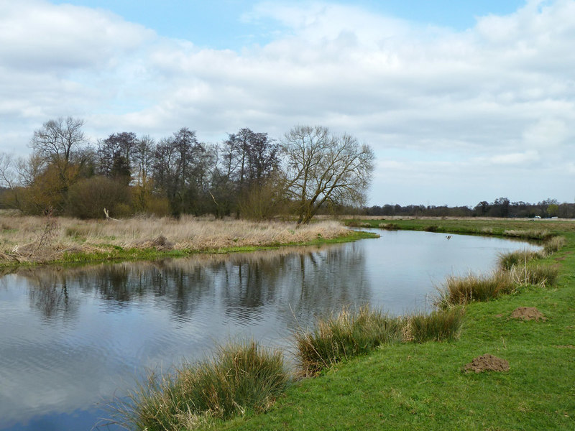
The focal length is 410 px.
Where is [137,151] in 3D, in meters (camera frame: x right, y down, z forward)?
(-17.18, -7.37, 46.97)

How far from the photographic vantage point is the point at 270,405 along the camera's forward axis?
16.6 ft

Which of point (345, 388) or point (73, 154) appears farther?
point (73, 154)

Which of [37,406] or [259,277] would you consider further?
[259,277]

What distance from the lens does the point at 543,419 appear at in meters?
4.10

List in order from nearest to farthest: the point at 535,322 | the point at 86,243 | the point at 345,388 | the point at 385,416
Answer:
the point at 385,416
the point at 345,388
the point at 535,322
the point at 86,243

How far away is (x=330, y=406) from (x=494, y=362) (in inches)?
92.8

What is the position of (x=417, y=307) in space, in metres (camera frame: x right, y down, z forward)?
(3.55, 2.49, 11.16)

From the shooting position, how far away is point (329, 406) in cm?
478

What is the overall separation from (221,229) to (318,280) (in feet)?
46.7

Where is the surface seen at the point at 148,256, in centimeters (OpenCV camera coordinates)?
(-727, 216, 2142)

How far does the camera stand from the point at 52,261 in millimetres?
18781

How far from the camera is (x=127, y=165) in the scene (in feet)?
152

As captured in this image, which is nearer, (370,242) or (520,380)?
(520,380)

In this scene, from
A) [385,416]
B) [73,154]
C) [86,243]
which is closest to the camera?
[385,416]

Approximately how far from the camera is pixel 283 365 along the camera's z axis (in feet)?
20.6

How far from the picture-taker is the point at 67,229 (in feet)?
78.3

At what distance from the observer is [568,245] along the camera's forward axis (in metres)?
26.1

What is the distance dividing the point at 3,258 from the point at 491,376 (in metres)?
19.8

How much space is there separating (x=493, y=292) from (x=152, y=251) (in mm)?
17106

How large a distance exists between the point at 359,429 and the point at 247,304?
813cm

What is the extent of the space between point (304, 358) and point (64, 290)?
401 inches

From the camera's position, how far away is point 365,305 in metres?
8.41
